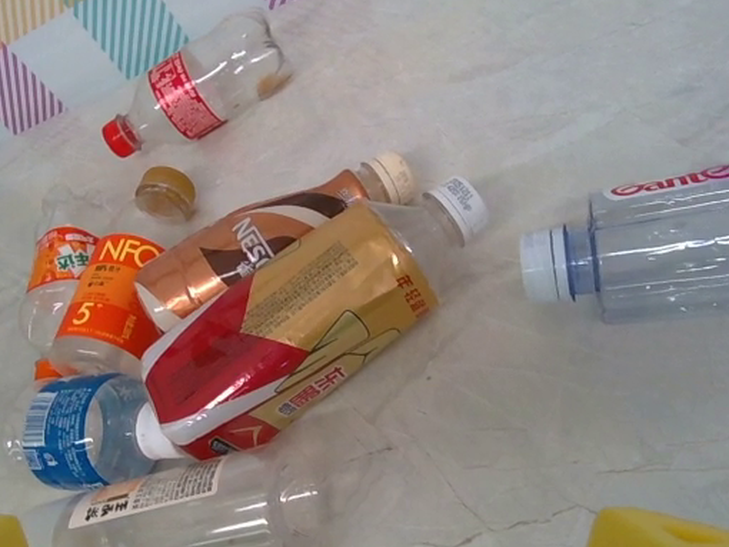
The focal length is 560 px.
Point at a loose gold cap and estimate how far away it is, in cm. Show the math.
Position in the image: (163, 192)
Opposite edges: (138, 185), (195, 201)
Size in the image = sqrt((195 - 138)^2 + (201 - 185)^2) = 59 px
True size ≈ 4.0 cm
Distance from the camera = focal length * true size / size in the image = 560 * 4.0 / 59 = 38.0 cm
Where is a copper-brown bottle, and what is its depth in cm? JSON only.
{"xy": [275, 226], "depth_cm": 30.1}
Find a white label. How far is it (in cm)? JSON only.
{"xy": [186, 486], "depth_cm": 24.4}
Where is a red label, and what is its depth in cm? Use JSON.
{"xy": [183, 99], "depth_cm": 42.0}
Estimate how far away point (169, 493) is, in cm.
24.6
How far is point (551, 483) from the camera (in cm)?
23.0
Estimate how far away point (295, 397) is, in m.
0.271
